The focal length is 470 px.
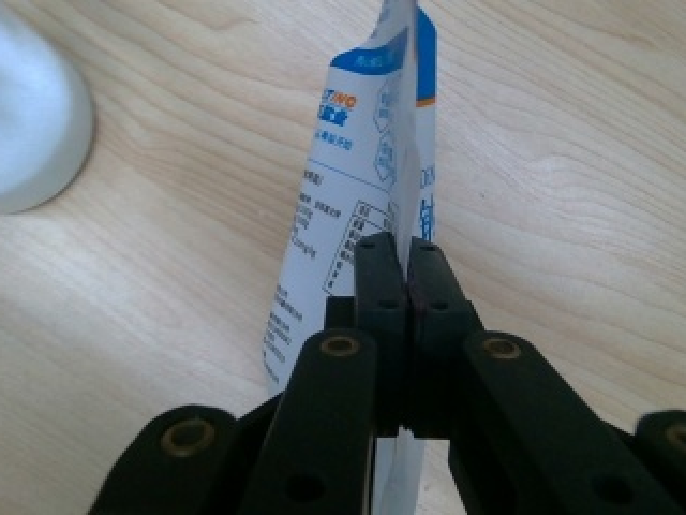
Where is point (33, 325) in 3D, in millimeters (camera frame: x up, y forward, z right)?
(-30, 206, -135)

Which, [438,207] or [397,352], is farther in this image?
[438,207]

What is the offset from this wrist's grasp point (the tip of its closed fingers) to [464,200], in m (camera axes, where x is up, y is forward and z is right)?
(0.033, 0.101, 0.044)

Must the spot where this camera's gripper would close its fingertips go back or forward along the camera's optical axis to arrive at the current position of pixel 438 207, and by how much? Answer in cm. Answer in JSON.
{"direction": "forward", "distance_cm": 10.0}

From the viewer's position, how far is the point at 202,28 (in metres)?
0.209

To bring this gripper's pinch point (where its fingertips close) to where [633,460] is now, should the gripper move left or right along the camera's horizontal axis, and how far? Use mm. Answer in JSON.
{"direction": "right", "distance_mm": 20}

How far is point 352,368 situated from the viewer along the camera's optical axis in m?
0.069

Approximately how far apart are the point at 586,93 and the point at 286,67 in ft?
0.460

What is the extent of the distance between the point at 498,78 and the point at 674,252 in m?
0.118

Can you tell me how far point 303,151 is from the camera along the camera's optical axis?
210mm

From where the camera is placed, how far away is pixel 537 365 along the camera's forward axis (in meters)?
0.068

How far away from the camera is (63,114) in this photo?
0.606 feet

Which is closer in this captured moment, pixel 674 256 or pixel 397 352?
pixel 397 352

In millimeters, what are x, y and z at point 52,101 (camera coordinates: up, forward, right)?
(60, 182, -113)

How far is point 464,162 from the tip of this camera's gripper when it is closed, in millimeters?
121

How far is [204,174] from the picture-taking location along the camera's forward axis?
8.21 inches

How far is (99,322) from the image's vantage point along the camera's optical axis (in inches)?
8.15

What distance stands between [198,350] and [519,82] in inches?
7.53

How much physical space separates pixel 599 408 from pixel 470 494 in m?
0.180

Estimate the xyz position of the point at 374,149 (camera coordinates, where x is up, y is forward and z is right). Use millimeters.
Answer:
(31, 134, 9)

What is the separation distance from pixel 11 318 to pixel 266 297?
0.364ft

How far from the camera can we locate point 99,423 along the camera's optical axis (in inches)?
8.15

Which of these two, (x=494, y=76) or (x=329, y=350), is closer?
(x=329, y=350)

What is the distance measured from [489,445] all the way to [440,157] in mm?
167

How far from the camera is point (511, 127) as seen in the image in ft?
0.701
